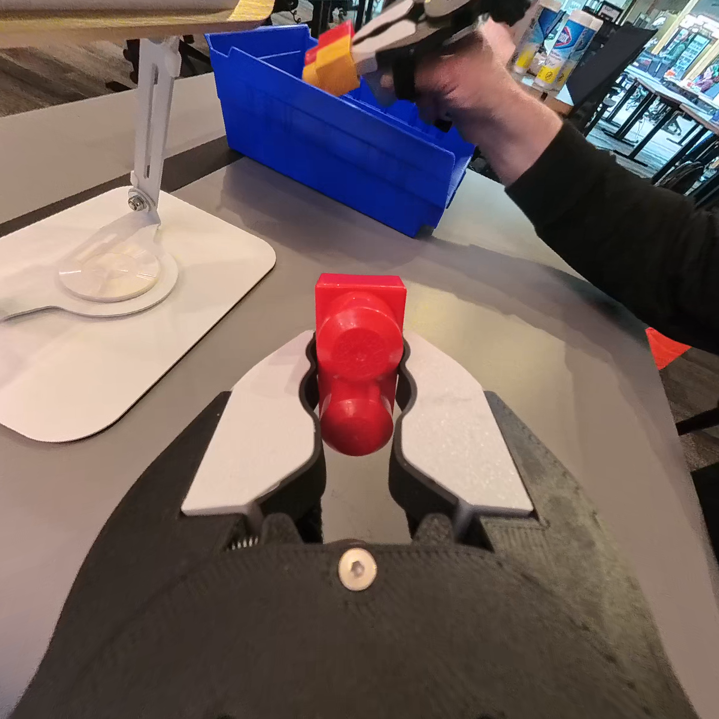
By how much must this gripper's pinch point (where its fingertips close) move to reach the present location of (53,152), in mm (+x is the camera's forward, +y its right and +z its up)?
(156, -302, 194)

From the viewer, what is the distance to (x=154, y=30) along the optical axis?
14.1 centimetres

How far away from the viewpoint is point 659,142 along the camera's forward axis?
449.7 centimetres

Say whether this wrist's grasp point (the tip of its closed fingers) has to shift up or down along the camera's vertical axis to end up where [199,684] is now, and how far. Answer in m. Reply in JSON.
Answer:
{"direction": "down", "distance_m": 0.051}

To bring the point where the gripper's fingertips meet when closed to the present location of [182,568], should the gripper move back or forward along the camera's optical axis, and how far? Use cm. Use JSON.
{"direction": "back", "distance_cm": 9.0}

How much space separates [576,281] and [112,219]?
1.785 ft

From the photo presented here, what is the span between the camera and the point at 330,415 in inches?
3.89

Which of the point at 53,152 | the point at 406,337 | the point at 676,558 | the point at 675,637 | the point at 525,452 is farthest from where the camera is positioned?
the point at 53,152

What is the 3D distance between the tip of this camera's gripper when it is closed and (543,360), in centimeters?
25.5

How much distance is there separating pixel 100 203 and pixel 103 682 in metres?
0.36

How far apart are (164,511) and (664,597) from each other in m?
0.32

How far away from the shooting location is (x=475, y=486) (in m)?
0.07

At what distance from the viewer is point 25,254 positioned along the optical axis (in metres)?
0.22

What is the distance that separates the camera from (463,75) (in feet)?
0.99

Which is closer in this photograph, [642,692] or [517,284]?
[642,692]

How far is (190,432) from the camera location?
0.08 metres

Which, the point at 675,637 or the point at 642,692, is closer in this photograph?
the point at 642,692

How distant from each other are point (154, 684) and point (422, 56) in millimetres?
436

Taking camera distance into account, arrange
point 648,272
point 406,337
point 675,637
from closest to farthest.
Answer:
point 406,337
point 675,637
point 648,272

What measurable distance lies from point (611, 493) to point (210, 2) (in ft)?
1.36

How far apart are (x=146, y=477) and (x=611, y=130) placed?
736.1cm

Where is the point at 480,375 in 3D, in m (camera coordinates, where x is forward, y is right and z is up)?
(0.279, 0.112, -0.015)

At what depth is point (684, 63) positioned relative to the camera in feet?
13.31

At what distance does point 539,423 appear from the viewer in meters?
0.26

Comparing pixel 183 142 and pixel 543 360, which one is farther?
pixel 183 142

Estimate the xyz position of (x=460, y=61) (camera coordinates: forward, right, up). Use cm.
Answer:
(29.7, 9.9, 29.4)

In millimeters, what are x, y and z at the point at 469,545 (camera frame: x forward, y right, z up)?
(64, 23, -40)
